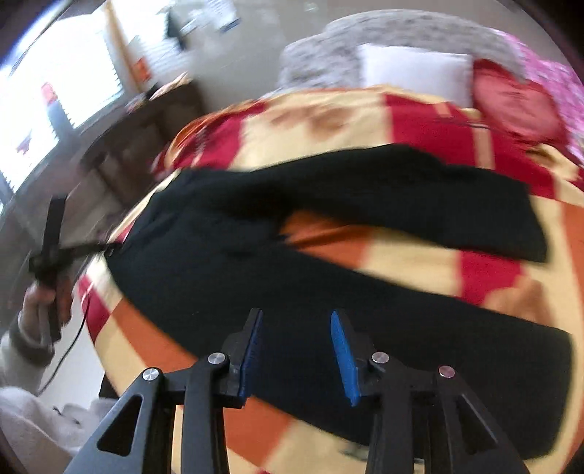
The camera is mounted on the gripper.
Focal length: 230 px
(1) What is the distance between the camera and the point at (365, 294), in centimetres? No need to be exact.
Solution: Roughly 17 cm
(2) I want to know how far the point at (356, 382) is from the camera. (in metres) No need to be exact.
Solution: Roughly 0.07 m
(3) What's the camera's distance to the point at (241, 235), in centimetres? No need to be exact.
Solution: Roughly 24 cm
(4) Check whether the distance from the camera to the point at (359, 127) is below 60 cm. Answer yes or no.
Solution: Yes
